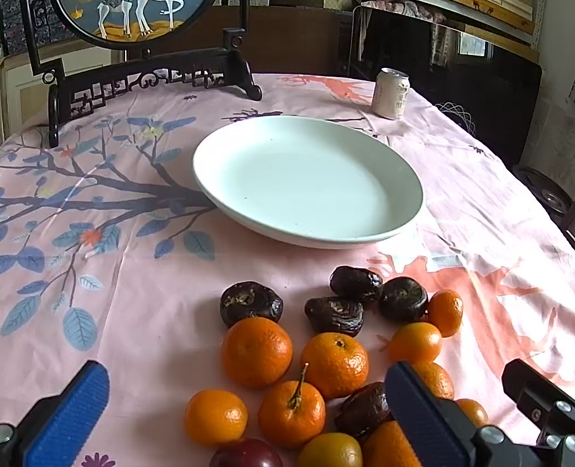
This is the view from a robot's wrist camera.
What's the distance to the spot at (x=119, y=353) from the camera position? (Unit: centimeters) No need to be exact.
21
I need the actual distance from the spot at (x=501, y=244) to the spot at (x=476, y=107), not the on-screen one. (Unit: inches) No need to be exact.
48
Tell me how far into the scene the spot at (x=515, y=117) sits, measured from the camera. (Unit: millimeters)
1279
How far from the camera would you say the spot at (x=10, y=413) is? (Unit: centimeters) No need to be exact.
15
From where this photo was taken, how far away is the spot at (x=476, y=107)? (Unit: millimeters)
1264
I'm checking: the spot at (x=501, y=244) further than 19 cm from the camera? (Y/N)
Y
